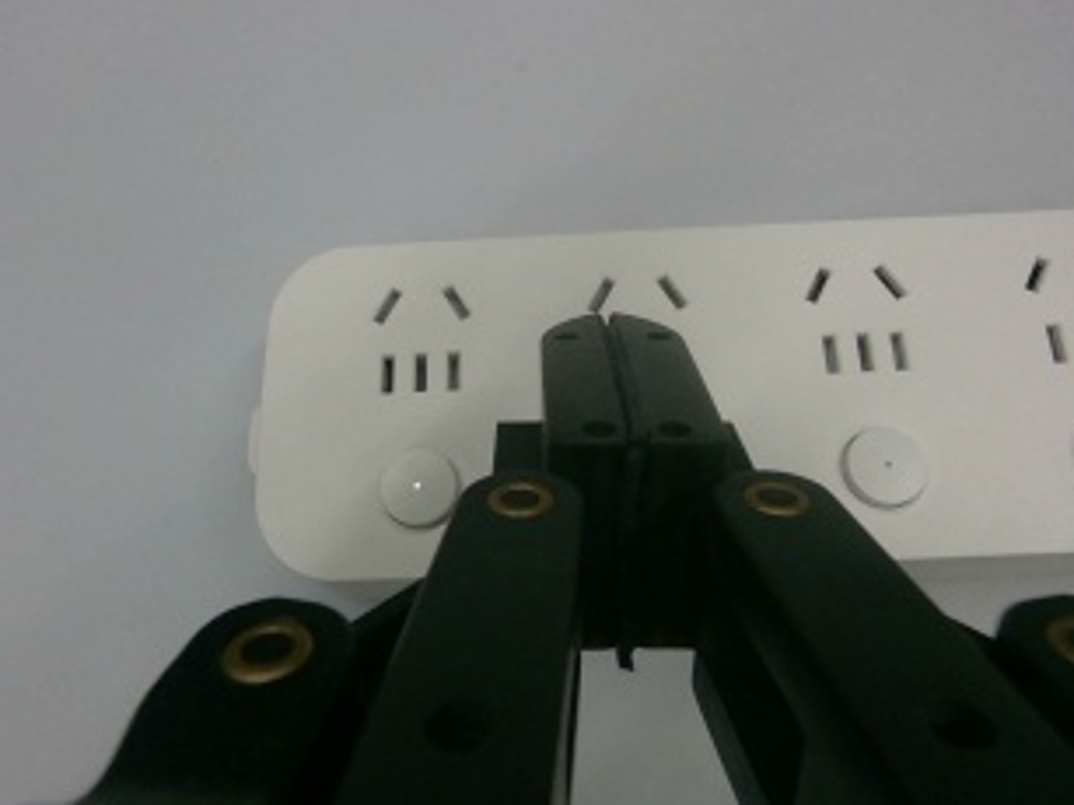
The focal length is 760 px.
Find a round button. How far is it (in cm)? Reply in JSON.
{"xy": [883, 463], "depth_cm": 13.6}
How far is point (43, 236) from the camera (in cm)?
19.5
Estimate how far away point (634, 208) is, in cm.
18.8
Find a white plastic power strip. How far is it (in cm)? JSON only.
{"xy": [1012, 372], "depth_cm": 14.0}
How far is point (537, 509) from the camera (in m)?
0.07
